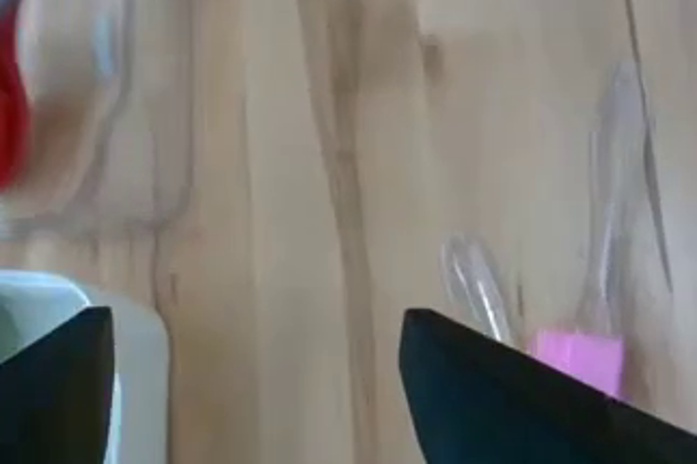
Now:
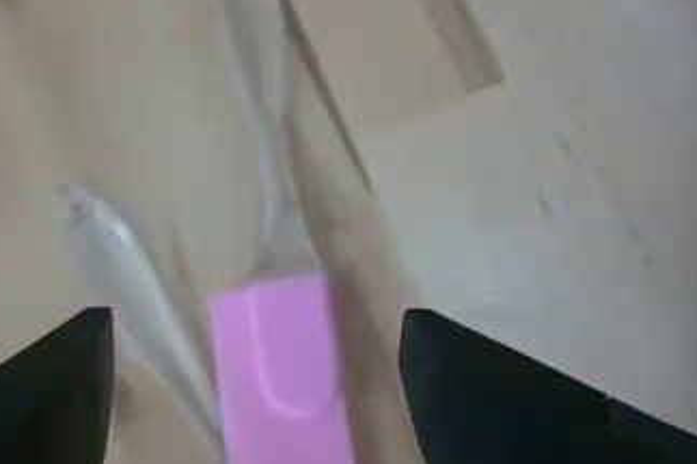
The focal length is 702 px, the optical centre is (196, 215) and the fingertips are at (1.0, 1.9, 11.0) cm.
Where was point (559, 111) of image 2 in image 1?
out of view
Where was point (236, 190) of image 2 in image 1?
[573, 267]
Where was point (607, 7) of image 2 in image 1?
out of view
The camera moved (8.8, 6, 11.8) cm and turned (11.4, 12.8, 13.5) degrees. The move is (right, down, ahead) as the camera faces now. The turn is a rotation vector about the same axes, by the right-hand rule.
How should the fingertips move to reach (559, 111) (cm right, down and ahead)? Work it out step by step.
Same point in image 1: out of view, so can't triangulate
Depth by eye: about 18.0 cm
Right of the camera = (x - centre x) * depth / focal length = (559 - 196) * 18.0 / 702 = 9.3 cm
Down from the camera = (y - centre y) * depth / focal length = (111 - 215) * 18.0 / 702 = -2.7 cm
Offset = (right, down, depth) - fingertips = (9.3, -2.7, 18.0) - (1.0, 1.9, 11.0) = (8.3, -4.6, 7.0) cm
If I closed now, would that point be between the fingertips? no
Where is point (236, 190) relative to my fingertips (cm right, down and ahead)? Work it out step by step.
Same point in image 1: (573, 267)
Lens distortion: small
With the camera's turn undone = (573, 267) rotated by (-11.4, -12.8, -13.5) degrees = (414, 332)
Disparity in x = 414 - 236 = 178 px
Pixels from centre = 414 - 196 = 218 px
Depth = (focal length * move right - pixels from centre * move ahead) / disparity = (702 * 8.8 - 218 * 11.8) / 178 = (6177.6 - 2572.4) / 178 = 3605.2 / 178 = 20.3 cm
Right of the camera = (x - centre x) * depth / focal length = (236 - 196) * 20.3 / 702 = 1.2 cm
Down from the camera = (y - centre y) * depth / focal length = (190 - 215) * 20.3 / 702 = -0.7 cm
Offset = (right, down, depth) - fingertips = (1.2, -0.7, 20.3) - (1.0, 1.9, 11.0) = (0.2, -2.6, 9.3) cm
If I closed now, would that point be between the fingertips? no
